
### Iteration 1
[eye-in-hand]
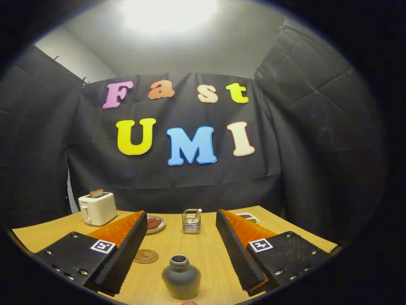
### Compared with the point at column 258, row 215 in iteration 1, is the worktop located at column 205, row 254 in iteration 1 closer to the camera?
yes


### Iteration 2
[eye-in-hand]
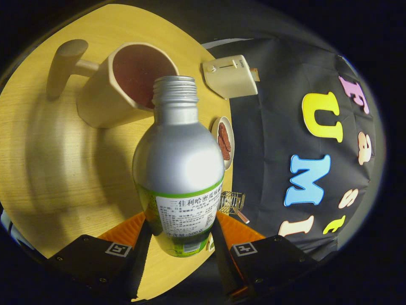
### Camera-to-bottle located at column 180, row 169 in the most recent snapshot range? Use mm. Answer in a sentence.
I'd estimate 70mm.

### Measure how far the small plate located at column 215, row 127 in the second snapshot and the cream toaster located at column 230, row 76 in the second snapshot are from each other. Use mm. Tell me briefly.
198mm


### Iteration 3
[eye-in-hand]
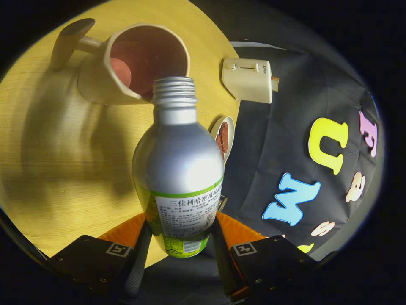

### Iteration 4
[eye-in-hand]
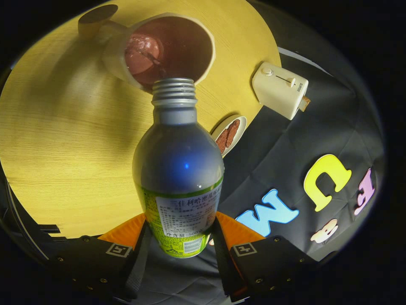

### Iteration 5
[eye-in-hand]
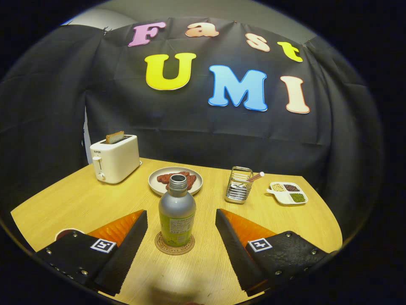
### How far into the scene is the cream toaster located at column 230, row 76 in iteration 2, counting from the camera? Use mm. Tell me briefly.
Maybe 369mm.

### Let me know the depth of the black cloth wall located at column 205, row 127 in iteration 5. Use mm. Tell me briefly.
726mm from the camera.

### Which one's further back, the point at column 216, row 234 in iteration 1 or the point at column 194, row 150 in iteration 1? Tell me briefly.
The point at column 194, row 150 in iteration 1, by depth.

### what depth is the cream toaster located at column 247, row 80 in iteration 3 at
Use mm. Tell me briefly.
Somewhere near 346mm.

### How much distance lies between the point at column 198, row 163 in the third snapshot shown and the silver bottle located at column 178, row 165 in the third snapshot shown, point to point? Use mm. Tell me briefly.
roughly 12mm

